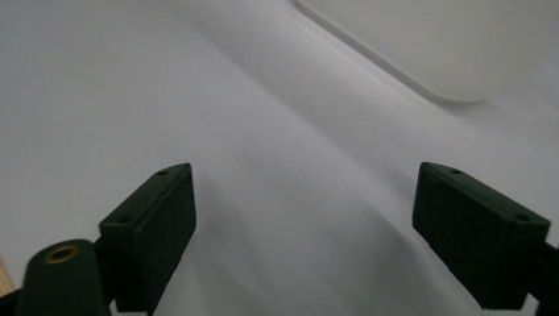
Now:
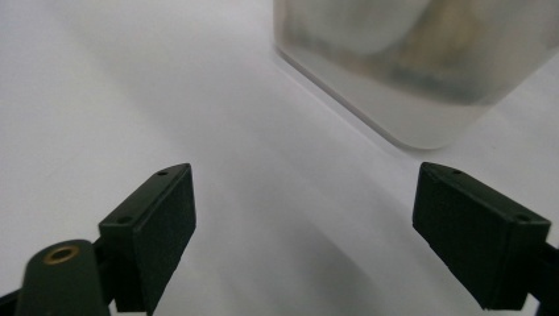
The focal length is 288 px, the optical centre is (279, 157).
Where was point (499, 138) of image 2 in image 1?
[553, 89]
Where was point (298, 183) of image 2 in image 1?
[321, 143]
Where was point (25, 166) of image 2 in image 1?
[30, 131]
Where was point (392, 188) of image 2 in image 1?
[427, 147]
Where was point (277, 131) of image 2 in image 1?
[296, 88]
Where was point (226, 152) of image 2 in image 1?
[240, 111]
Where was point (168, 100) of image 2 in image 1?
[176, 60]
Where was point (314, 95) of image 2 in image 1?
[336, 49]
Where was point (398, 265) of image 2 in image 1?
hidden
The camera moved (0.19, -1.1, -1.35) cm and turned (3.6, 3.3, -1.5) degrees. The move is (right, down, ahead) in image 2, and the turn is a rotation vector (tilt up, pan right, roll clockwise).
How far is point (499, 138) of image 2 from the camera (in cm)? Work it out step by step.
Same point in image 1: (553, 89)
Lens distortion: small
With the camera's turn undone = (553, 89) rotated by (-3.6, -3.3, 1.5) degrees = (521, 117)
Parallax in x = 521 - 499 = 22 px
Pixels from centre = 521 - 279 = 242 px
Depth = (focal length · move right - pixels from centre · move ahead) / parallax = (288 · 0.19 - 242 · (-1.35)) / 22 = (54.72 - (-326.7)) / 22 = 381.42 / 22 = 17.3 cm
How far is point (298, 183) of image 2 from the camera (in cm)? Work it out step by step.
Same point in image 1: (321, 143)
Lens distortion: small
With the camera's turn undone = (321, 143) rotated by (-3.6, -3.3, 1.5) degrees = (304, 162)
Parallax in y = 162 - 183 = -21 px
Pixels from centre = 162 - 157 = 5 px
Depth = (focal length · move down - pixels from centre · move ahead) / parallax = (288 · (-1.1) - 5 · (-1.35)) / (-21) = (-316.8 - (-6.75)) / (-21) = -310.05 / (-21) = 14.8 cm
